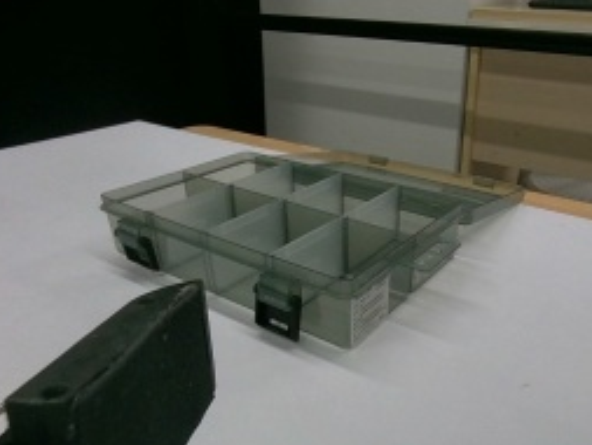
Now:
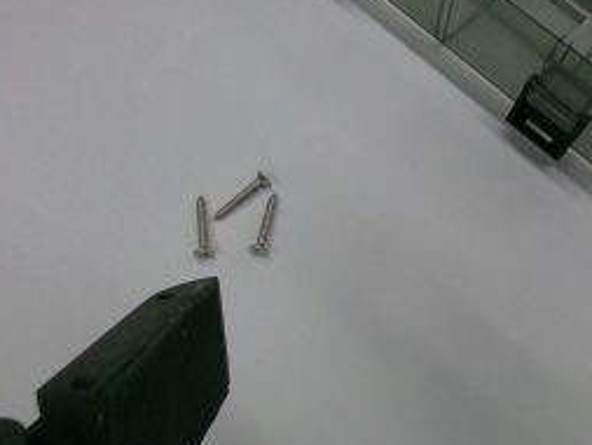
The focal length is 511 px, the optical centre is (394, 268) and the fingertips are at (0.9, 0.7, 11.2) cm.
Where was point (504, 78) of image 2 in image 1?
[252, 300]
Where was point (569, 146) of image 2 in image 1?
[300, 328]
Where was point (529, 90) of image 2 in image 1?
[258, 293]
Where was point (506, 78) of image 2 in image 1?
[253, 298]
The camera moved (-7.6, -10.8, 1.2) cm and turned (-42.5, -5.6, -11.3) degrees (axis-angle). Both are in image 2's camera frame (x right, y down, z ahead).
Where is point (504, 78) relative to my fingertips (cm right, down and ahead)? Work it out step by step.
Same point in image 1: (252, 300)
Lens distortion: small
Without the rotation = (252, 300) rotated by (42.5, 5.6, 11.3) degrees = (314, -173)
Parallax in y = -173 - 78 = -251 px
Pixels from centre = -173 - 268 = -441 px
Depth = (focal length · move down - pixels from centre · move ahead) / parallax = (511 · (-10.8) - (-441) · 1.2) / (-251) = (-5518.8 - (-529.2)) / (-251) = -4989.6 / (-251) = 19.9 cm
Right of the camera = (x - centre x) · depth / focal length = (504 - 394) · 19.9 / 511 = 4.3 cm
Down from the camera = (y - centre y) · depth / focal length = (78 - 268) · 19.9 / 511 = -7.4 cm
Offset = (right, down, depth) - fingertips = (4.3, -7.4, 19.9) - (0.9, 0.7, 11.2) = (3.4, -8.1, 8.7) cm
If I closed now, would that point be between the fingertips? no
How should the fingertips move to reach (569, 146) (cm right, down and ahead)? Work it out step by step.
Same point in image 1: (300, 328)
Lens distortion: small
Without the rotation = (300, 328) rotated by (42.5, 5.6, 11.3) degrees = (370, -117)
Parallax in y = -117 - 146 = -263 px
Pixels from centre = -117 - 268 = -385 px
Depth = (focal length · move down - pixels from centre · move ahead) / parallax = (511 · (-10.8) - (-385) · 1.2) / (-263) = (-5518.8 - (-462)) / (-263) = -5056.8 / (-263) = 19.2 cm
Right of the camera = (x - centre x) · depth / focal length = (569 - 394) · 19.2 / 511 = 6.6 cm
Down from the camera = (y - centre y) · depth / focal length = (146 - 268) · 19.2 / 511 = -4.6 cm
Offset = (right, down, depth) - fingertips = (6.6, -4.6, 19.2) - (0.9, 0.7, 11.2) = (5.7, -5.3, 8.0) cm
If I closed now, would that point be between the fingertips? no
